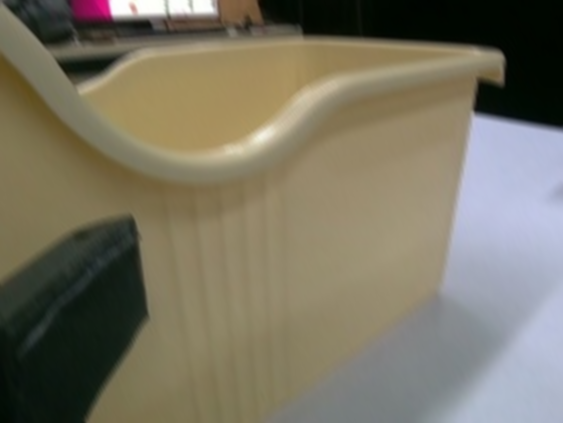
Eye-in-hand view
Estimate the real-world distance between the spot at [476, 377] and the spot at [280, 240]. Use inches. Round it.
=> 5
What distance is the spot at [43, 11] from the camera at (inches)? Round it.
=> 52
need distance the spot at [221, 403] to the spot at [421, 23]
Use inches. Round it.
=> 44
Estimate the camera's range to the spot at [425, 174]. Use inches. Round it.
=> 9
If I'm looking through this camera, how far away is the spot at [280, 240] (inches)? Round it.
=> 7
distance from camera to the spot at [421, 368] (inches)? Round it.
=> 9
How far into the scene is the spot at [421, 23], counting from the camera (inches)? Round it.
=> 42
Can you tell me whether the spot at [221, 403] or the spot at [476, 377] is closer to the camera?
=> spot at [221, 403]
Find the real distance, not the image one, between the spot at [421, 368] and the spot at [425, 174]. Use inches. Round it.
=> 4
